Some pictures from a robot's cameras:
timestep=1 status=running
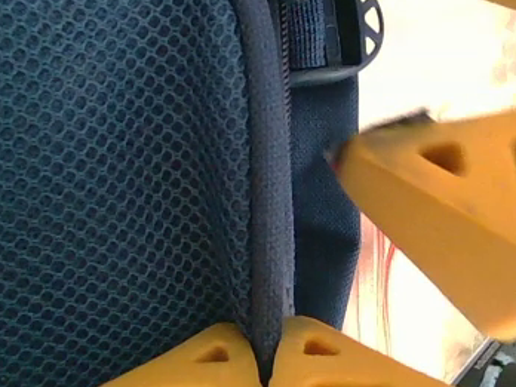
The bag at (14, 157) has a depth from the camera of eight centimetres.
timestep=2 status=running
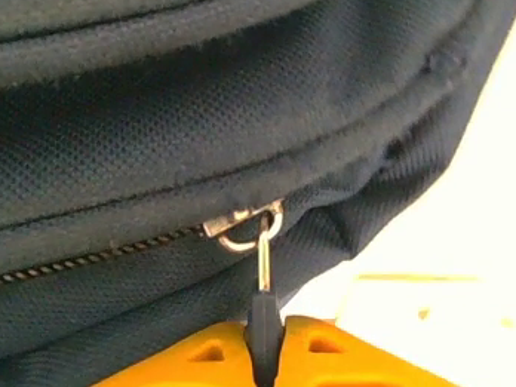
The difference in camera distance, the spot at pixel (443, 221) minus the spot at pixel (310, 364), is ten centimetres.
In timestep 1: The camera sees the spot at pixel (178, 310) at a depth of ten centimetres.
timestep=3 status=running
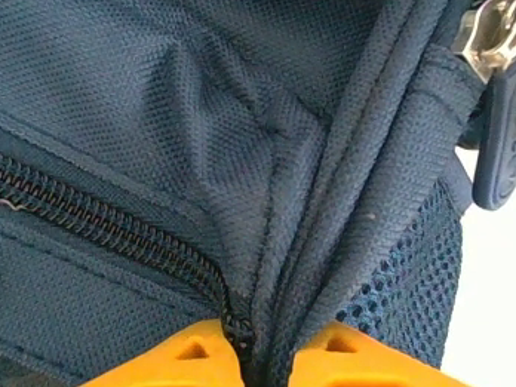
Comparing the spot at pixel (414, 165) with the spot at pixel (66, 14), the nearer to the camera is the spot at pixel (414, 165).
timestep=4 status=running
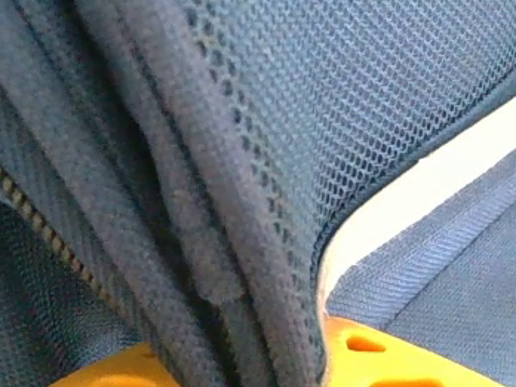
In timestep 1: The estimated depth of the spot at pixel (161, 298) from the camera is ten centimetres.
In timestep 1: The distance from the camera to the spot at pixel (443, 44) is thirty-nine centimetres.
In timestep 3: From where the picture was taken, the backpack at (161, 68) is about eleven centimetres away.
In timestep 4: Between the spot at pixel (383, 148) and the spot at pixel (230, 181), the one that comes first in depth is the spot at pixel (230, 181).
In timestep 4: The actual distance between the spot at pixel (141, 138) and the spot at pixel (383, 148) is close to five centimetres.
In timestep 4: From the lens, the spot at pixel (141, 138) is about seven centimetres away.
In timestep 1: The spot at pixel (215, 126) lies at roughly nine centimetres from the camera.
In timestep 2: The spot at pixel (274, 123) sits eight centimetres from the camera.
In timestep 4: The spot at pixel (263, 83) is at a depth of seven centimetres.
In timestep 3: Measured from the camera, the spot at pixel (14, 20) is eleven centimetres away.
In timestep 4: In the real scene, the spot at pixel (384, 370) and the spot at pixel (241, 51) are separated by four centimetres, point to point.
